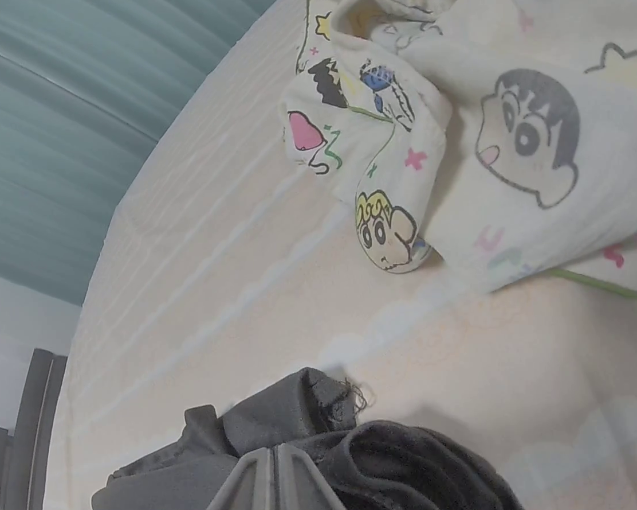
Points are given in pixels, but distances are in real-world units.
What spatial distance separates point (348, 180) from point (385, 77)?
6.4 cm

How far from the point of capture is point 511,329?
10.0 cm

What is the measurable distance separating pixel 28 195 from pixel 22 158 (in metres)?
0.254

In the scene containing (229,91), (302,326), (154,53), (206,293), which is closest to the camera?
(302,326)

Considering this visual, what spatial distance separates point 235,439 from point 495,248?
0.491 feet

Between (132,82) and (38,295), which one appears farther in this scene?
(38,295)

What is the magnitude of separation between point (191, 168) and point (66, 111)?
4.321 ft

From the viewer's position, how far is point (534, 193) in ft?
0.264

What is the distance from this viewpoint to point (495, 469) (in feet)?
0.259

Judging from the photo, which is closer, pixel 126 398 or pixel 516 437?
pixel 516 437

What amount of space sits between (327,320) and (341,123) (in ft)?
0.367

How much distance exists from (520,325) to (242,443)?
13.9 centimetres

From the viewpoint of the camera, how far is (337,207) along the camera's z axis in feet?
0.623

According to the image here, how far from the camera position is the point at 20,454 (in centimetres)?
98.2

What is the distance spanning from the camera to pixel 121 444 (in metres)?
0.242

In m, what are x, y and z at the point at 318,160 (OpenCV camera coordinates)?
(0.001, -0.054, 0.172)

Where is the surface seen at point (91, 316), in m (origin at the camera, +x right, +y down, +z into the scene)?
(-0.584, 0.146, 0.620)

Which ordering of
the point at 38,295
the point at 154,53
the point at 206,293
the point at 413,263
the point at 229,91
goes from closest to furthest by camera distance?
the point at 413,263 < the point at 206,293 < the point at 229,91 < the point at 154,53 < the point at 38,295

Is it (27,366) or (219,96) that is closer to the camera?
(219,96)

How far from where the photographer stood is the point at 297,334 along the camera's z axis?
16.3cm

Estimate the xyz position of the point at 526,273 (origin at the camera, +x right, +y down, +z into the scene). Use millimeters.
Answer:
(67, 4, 87)

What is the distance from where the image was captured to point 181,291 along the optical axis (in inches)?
11.37

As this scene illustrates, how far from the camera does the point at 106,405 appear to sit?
0.316 m
